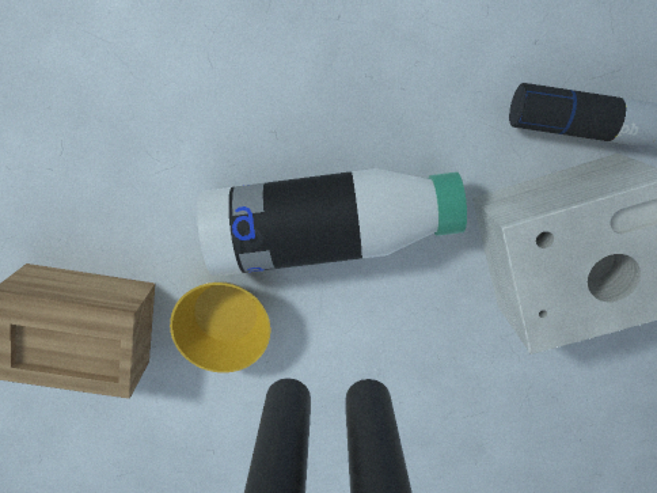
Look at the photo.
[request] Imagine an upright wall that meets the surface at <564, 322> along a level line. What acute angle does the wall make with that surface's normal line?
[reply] 0 deg.
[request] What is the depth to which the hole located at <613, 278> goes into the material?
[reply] 1.0 in.
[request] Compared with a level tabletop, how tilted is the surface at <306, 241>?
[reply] 9 deg.
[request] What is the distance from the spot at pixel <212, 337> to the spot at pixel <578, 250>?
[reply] 7.8 in.
